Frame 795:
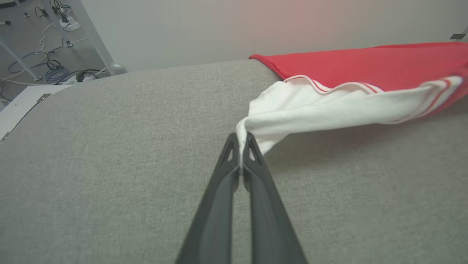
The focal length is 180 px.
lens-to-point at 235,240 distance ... 135 millimeters
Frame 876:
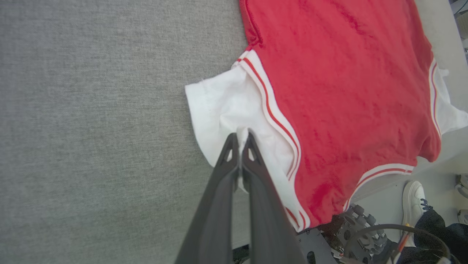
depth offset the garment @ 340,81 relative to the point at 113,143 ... 70 millimeters
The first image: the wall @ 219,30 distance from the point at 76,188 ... 461 millimeters
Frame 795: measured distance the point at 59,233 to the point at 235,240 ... 148 millimeters
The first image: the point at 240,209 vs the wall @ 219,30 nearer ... The point at 240,209
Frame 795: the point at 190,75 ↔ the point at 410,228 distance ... 306 millimeters
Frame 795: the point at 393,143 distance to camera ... 185 millimeters
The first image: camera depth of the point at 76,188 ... 166 millimeters
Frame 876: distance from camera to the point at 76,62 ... 111 millimeters
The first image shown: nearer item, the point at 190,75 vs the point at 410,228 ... The point at 410,228
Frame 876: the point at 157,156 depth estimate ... 129 millimeters
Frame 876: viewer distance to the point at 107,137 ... 117 millimeters
